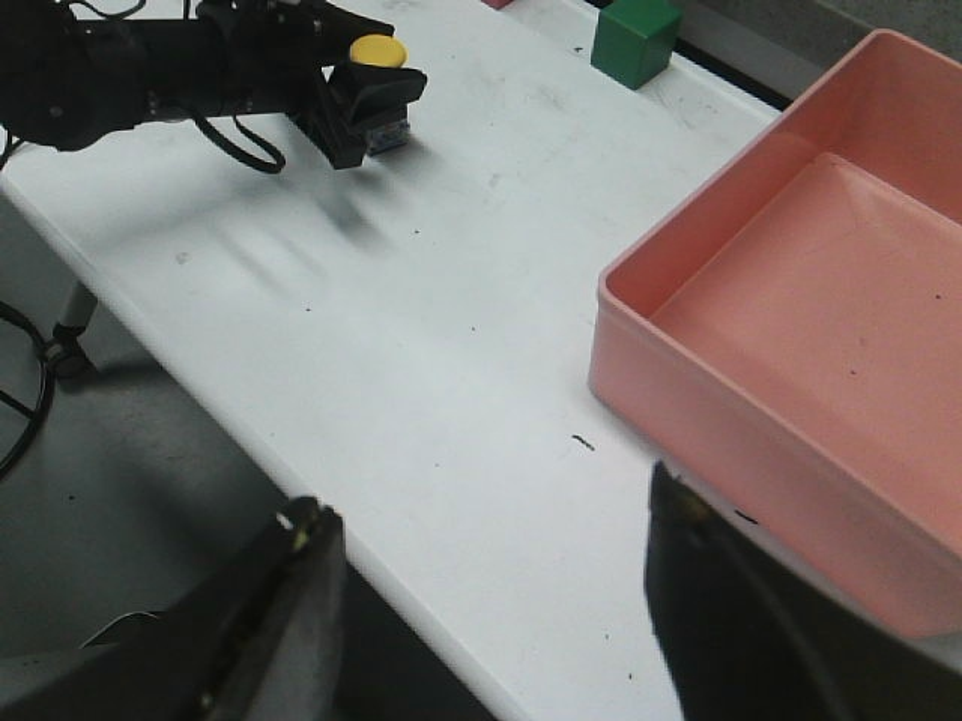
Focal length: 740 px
the pink bin at (779, 331) camera range:
478 millimetres
the pink bin at (779, 331) horizontal offset from tool tip:
right: 189 millimetres
